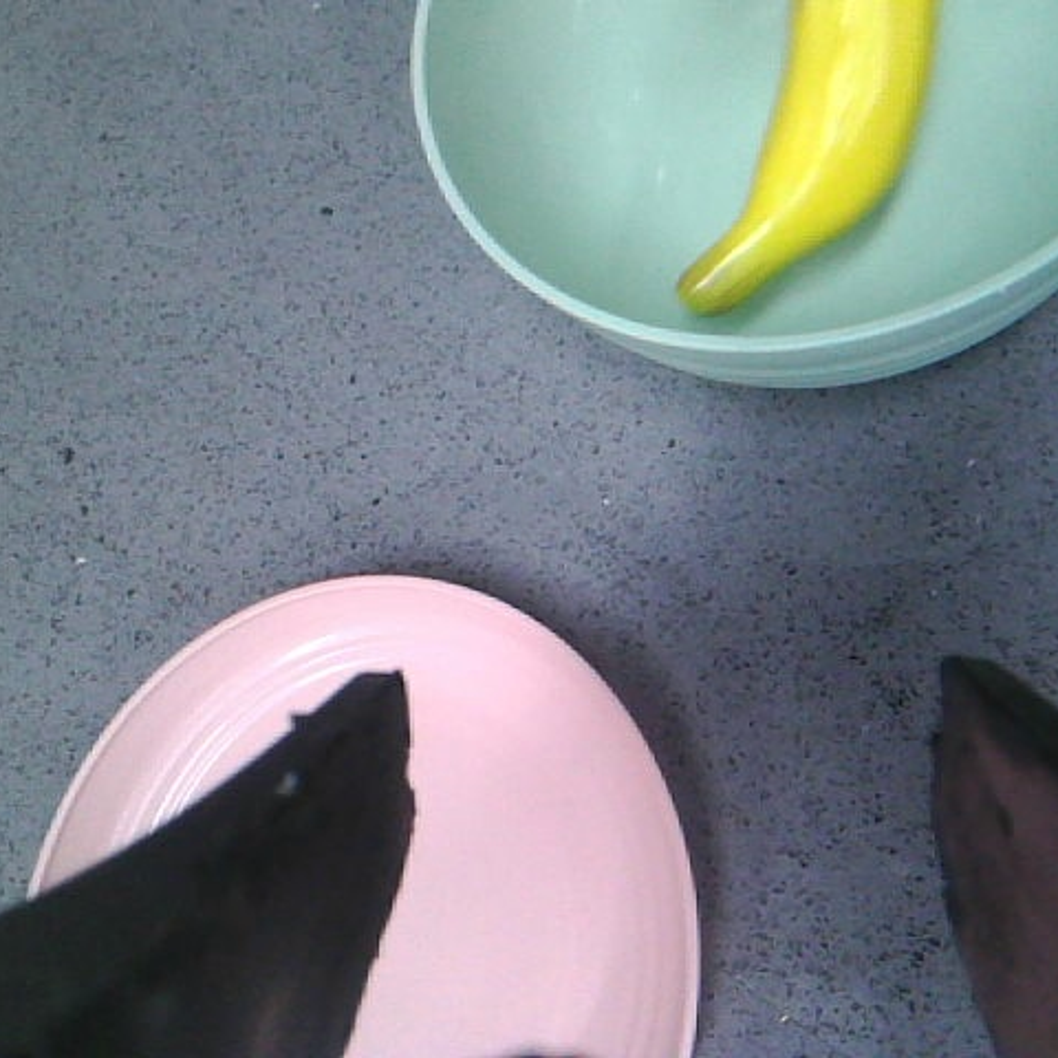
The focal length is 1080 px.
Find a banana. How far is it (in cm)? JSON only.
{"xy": [840, 133], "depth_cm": 28.3}
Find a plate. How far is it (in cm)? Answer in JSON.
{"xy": [541, 935], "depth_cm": 28.9}
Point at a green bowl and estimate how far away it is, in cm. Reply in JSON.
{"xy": [596, 131], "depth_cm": 31.6}
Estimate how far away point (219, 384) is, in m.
0.375
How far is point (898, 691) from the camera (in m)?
0.287
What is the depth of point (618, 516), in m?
0.322
